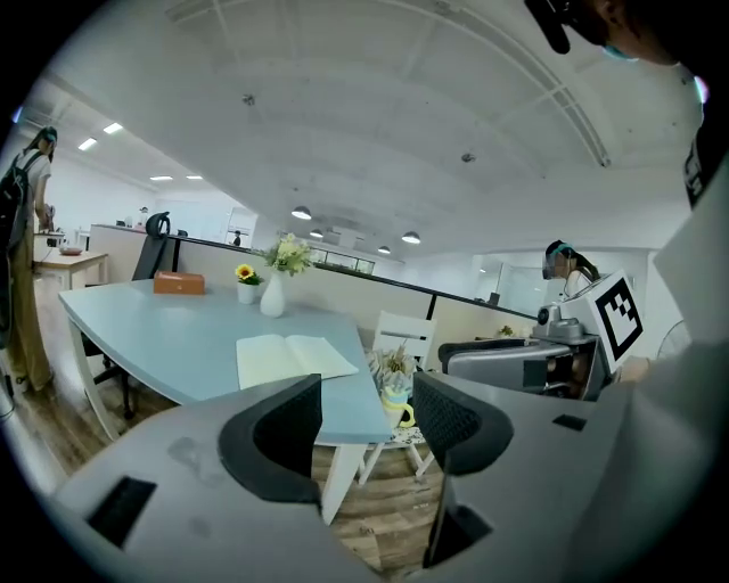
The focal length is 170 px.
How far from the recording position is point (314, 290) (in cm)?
99.3

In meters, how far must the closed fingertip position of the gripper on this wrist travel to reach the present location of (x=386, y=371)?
0.703

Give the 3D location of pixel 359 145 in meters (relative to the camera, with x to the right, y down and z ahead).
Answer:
(-0.186, -2.968, 2.897)

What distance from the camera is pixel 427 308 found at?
115.1cm

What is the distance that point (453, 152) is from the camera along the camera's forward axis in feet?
8.266

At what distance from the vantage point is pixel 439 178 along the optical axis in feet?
11.094

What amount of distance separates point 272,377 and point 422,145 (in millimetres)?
3905

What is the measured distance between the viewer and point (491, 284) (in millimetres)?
4166

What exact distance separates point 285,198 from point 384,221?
2.984m

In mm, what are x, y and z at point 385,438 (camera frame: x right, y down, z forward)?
(31, 273, 257)

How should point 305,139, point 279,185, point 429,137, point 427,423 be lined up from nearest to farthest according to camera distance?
point 427,423 → point 429,137 → point 305,139 → point 279,185

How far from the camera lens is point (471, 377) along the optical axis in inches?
4.56

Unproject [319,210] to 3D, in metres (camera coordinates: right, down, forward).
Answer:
(-1.408, -2.314, 4.593)

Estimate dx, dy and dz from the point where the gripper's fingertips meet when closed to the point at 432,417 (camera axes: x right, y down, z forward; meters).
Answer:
(0.031, 0.025, -0.022)

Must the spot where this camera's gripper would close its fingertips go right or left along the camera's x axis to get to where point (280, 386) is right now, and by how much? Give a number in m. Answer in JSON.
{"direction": "left", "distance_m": 0.061}

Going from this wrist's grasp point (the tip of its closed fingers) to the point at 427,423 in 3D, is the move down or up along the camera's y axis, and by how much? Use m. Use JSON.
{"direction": "down", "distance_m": 0.033}

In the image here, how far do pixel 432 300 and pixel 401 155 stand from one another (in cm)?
341.7

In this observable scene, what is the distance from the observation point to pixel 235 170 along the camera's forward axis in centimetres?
247.0

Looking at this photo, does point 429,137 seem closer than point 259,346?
No

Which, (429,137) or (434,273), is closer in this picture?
(429,137)

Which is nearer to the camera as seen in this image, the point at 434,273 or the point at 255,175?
the point at 255,175

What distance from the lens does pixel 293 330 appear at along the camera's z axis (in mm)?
599

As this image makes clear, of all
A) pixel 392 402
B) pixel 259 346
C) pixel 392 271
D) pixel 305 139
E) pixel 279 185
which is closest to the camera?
pixel 259 346

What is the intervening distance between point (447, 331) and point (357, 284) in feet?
2.490

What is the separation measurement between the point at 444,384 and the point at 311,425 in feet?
0.288

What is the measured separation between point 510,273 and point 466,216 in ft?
7.013

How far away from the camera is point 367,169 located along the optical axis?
11.853 feet
